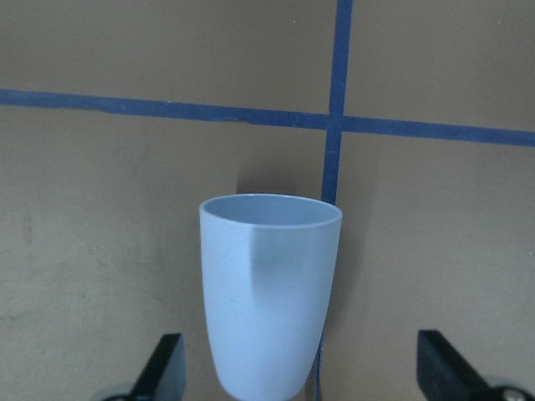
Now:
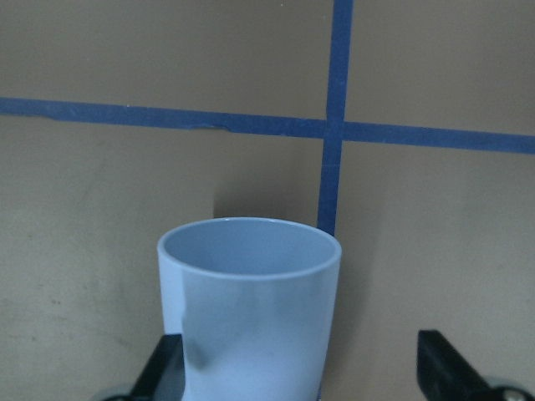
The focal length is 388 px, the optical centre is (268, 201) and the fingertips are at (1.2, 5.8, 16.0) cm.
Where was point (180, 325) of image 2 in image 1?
[218, 269]
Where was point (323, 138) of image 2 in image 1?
[326, 129]
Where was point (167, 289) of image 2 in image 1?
[210, 241]
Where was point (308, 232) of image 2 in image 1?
[314, 204]
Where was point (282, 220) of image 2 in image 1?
[294, 196]
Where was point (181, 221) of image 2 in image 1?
[213, 196]
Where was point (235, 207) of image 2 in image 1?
[254, 186]
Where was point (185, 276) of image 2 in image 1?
[225, 227]
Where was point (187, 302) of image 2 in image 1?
[226, 249]
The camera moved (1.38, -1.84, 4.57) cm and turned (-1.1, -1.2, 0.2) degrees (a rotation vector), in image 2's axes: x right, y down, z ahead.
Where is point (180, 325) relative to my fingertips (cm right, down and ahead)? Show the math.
In image 1: (218, 269)
Lens distortion: small
Corrected for the turn = (218, 269) rotated by (1.1, 1.2, -0.2) degrees = (227, 261)
Shift in y = 261 - 325 = -64 px
Pixels from centre = 261 - 201 = 60 px
Depth = (focal length · move down - pixels from centre · move ahead) / shift = (388 · (-1.84) - 60 · 4.57) / (-64) = (-713.92 - 274.2) / (-64) = -988.12 / (-64) = 15.4 cm
Right of the camera = (x - centre x) · depth / focal length = (180 - 268) · 15.4 / 388 = -3.5 cm
Down from the camera = (y - centre y) · depth / focal length = (325 - 201) · 15.4 / 388 = 4.9 cm
From the fingertips = (right, down, depth) - fingertips = (-3.5, 4.9, 15.4) - (1.2, 5.8, 16.0) = (-4.7, -0.9, -0.6) cm
If I closed now, would that point be between the fingertips? maybe
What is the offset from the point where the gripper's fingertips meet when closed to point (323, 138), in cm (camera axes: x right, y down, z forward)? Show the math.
In image 1: (326, 129)
Lens distortion: small
Corrected for the turn = (326, 129) rotated by (1.1, 1.2, -0.2) degrees = (334, 121)
Shift in y = 121 - 138 = -17 px
Pixels from centre = 121 - 201 = -80 px
Depth = (focal length · move down - pixels from centre · move ahead) / shift = (388 · (-1.84) - (-80) · 4.57) / (-17) = (-713.92 - (-365.6)) / (-17) = -348.32 / (-17) = 20.5 cm
Right of the camera = (x - centre x) · depth / focal length = (323 - 268) · 20.5 / 388 = 2.9 cm
Down from the camera = (y - centre y) · depth / focal length = (138 - 201) · 20.5 / 388 = -3.3 cm
From the fingertips = (right, down, depth) - fingertips = (2.9, -3.3, 20.5) - (1.2, 5.8, 16.0) = (1.7, -9.1, 4.5) cm
If I closed now, would that point be between the fingertips? no
